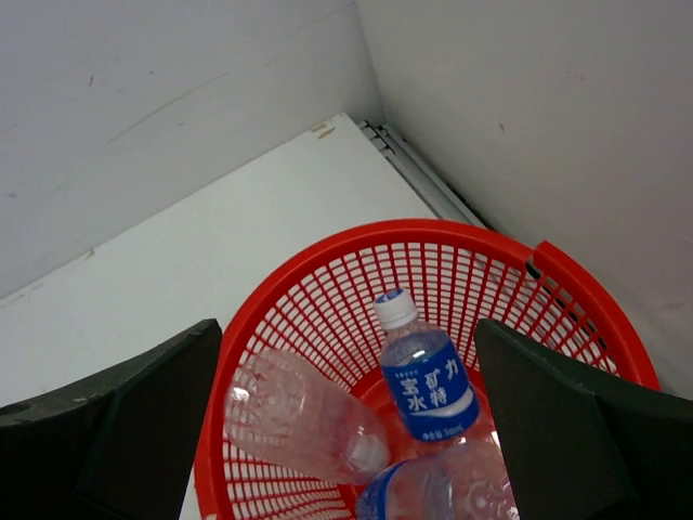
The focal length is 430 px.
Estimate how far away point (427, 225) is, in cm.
29.8
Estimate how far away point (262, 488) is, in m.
0.28
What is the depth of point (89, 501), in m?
0.08
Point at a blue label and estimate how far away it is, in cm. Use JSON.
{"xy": [431, 390], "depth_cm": 30.7}
